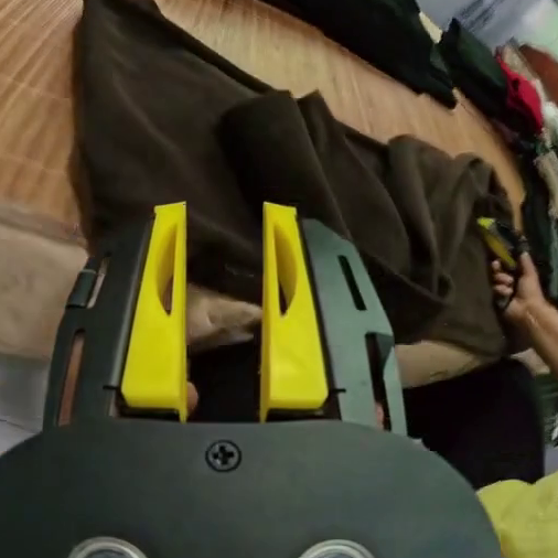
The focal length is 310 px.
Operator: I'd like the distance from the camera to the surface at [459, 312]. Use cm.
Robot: 46.7 centimeters.
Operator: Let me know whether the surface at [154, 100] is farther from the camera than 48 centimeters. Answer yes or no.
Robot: No.
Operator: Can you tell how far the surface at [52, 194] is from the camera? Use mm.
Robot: 185 millimeters.
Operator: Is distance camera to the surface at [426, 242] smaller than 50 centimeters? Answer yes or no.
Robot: Yes.
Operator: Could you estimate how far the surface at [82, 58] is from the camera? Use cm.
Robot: 18.5 centimeters.
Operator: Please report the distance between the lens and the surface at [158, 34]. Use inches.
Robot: 9.4 inches.
